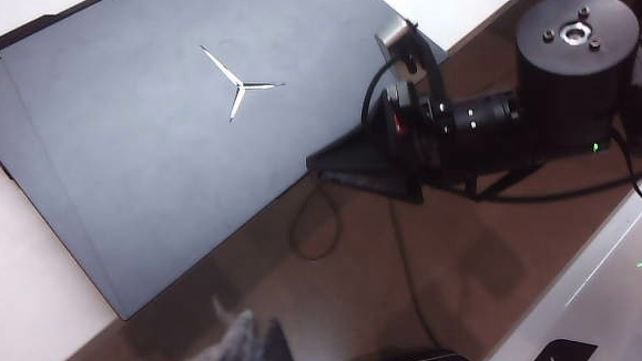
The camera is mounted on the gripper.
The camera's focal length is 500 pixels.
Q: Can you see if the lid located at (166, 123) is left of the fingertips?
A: yes
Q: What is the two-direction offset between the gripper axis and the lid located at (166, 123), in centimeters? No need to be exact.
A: 11 left, then 11 down
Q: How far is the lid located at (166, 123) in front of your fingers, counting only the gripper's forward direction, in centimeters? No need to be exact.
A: 30
